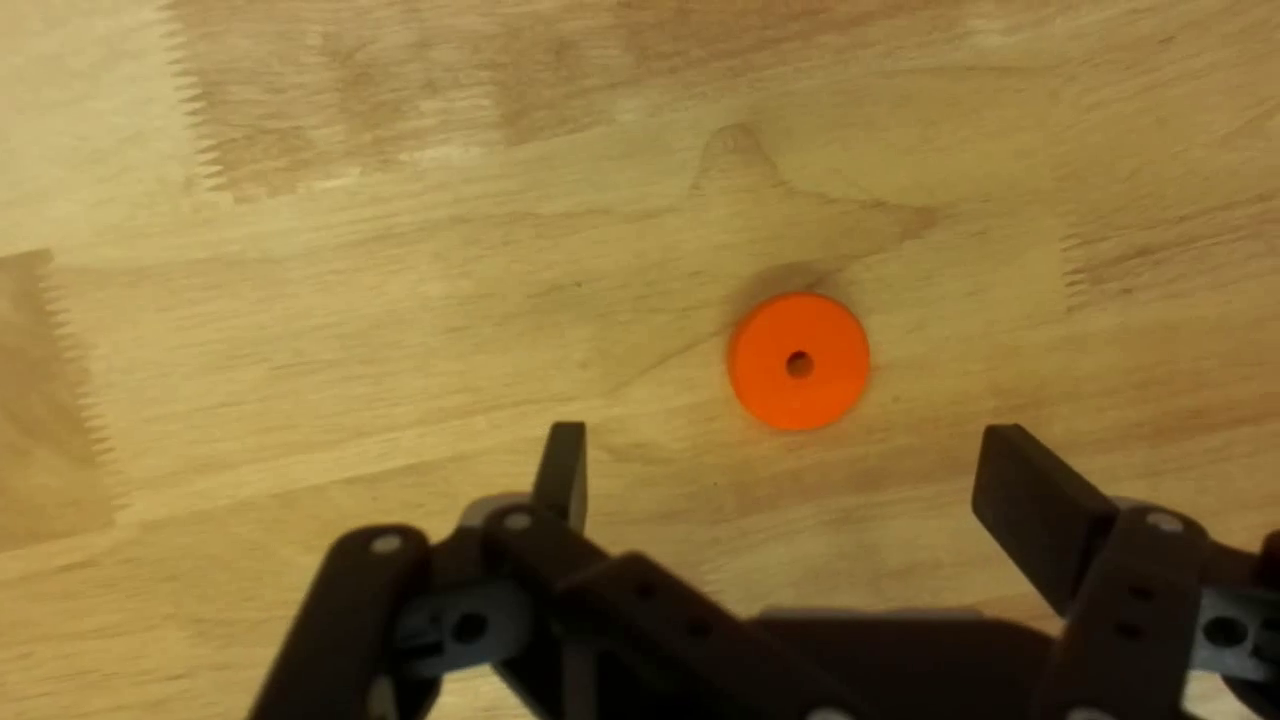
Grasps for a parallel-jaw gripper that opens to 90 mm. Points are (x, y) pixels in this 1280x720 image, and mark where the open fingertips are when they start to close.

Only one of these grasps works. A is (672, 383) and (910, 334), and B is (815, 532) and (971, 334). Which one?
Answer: A

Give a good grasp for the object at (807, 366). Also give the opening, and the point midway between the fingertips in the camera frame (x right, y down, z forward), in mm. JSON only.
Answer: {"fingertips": [[736, 450], [851, 262]], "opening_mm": 60, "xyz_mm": [41, -1, 201]}

